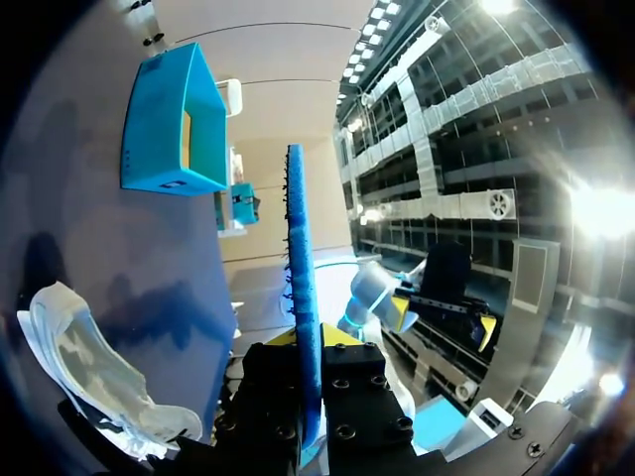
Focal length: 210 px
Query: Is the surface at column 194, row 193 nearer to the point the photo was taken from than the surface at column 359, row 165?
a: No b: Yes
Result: b
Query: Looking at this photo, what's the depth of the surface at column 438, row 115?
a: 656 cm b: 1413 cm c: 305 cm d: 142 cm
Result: c
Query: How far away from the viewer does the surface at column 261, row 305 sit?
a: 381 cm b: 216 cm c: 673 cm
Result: b
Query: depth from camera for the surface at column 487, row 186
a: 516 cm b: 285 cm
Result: b
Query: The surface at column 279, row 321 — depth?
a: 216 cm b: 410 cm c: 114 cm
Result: a
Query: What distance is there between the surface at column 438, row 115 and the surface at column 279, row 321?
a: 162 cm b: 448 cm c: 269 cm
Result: b
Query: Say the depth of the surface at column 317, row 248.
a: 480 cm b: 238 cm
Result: b
